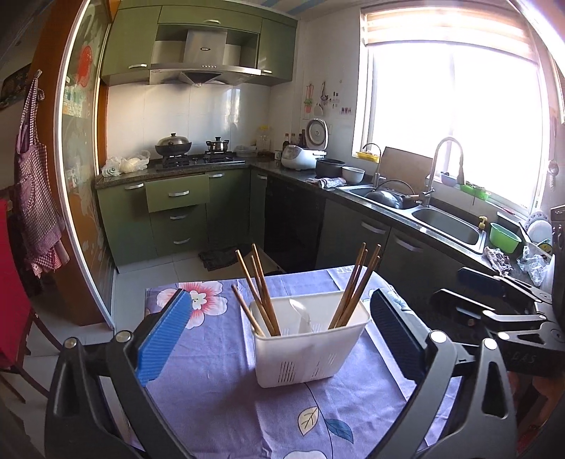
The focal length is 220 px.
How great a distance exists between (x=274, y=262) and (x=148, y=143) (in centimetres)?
162.0

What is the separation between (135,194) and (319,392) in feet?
5.289

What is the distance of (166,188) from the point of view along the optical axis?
4.458ft

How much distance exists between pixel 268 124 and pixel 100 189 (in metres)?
1.832

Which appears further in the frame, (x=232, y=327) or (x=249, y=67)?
(x=249, y=67)

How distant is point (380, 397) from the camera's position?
0.841 ft

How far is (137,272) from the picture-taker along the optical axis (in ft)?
5.052

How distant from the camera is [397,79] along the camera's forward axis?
115.4 centimetres

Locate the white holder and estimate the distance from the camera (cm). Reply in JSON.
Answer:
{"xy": [310, 342], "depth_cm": 22.6}

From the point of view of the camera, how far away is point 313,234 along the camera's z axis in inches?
50.15

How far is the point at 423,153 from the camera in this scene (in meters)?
1.179

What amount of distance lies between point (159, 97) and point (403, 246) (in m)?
2.226

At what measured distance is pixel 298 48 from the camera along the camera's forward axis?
161.6 centimetres

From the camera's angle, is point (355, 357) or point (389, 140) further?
point (389, 140)

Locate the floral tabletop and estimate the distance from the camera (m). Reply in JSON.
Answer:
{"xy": [218, 405], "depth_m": 0.242}

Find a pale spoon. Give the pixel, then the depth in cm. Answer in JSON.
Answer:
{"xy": [301, 314], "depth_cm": 26.9}

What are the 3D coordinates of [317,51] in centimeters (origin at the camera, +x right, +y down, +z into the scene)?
(34.6, -170.1, 151.1)

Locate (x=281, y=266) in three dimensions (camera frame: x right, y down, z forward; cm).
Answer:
(0.7, 27.0, 167.9)

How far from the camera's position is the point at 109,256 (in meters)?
1.357

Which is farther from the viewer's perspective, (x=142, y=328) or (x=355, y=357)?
(x=355, y=357)
